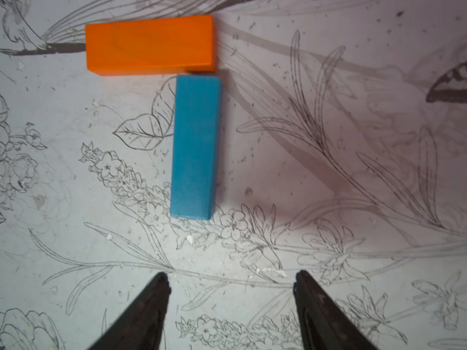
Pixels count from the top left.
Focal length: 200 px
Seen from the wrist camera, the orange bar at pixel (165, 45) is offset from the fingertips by 4.5 cm left.
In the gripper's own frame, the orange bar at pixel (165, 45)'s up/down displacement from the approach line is 9.9 cm up.
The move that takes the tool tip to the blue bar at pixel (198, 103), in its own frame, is 2.3 cm left, 6.8 cm up and 7.1 cm forward.
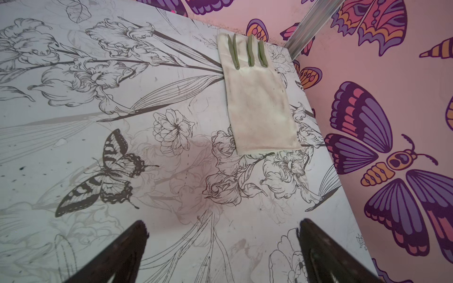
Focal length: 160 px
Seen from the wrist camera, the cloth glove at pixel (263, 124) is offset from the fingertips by 6.8 cm right.
